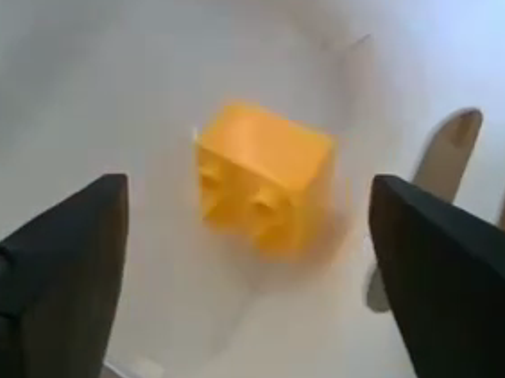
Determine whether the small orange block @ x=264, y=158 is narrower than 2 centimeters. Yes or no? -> No.
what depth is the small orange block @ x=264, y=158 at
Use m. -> 0.156 meters.
